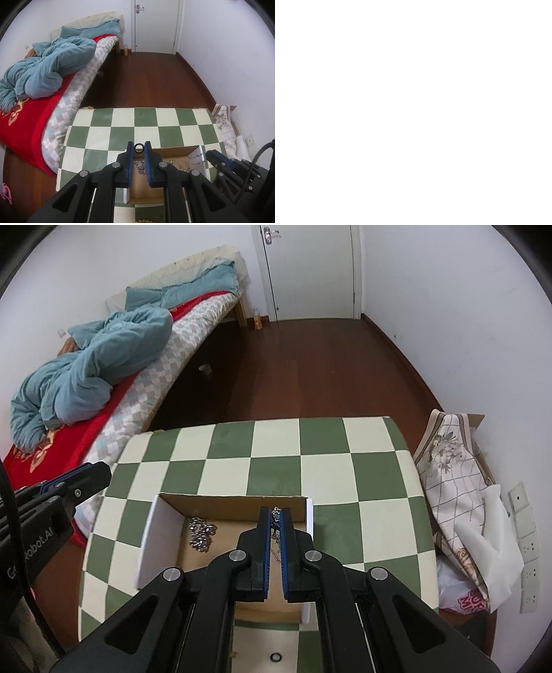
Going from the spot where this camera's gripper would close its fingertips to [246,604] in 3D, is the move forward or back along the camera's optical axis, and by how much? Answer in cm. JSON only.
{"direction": "forward", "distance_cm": 7.6}

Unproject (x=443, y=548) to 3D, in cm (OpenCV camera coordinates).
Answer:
(47.9, 25.2, 42.4)

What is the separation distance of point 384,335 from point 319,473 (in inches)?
65.79

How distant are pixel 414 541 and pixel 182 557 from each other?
11.98 inches

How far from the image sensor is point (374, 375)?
44.51 inches

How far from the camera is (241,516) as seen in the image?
0.251 m

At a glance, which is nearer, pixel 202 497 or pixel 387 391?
pixel 202 497

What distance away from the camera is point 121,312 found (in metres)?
0.850

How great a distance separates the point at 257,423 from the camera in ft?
1.198

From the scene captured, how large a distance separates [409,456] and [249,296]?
2075 millimetres

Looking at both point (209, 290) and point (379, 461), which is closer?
point (379, 461)

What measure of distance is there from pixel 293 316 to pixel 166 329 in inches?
67.01

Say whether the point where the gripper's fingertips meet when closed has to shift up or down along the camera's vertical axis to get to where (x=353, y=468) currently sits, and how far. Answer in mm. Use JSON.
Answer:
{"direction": "up", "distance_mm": 23}

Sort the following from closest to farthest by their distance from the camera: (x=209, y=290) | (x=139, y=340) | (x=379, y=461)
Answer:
(x=379, y=461) < (x=139, y=340) < (x=209, y=290)

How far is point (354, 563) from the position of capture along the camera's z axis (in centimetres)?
21.7

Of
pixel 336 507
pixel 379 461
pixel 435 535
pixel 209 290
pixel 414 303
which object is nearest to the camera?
pixel 336 507

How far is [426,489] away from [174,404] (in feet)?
4.435

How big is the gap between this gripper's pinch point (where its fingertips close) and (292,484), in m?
0.162

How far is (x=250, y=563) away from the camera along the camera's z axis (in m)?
0.070

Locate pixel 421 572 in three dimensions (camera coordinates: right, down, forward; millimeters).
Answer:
(184, 141, 190)

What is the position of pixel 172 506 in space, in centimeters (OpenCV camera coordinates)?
(-13.3, 6.2, 24.9)

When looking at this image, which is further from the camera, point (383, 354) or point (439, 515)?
point (383, 354)

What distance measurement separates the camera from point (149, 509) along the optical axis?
0.295 m

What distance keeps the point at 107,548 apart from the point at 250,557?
35.5 cm

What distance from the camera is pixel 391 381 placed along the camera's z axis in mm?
1087

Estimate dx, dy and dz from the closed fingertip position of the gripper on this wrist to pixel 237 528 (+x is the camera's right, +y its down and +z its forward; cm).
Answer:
(-4.9, 5.3, 13.2)

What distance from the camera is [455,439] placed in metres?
0.473
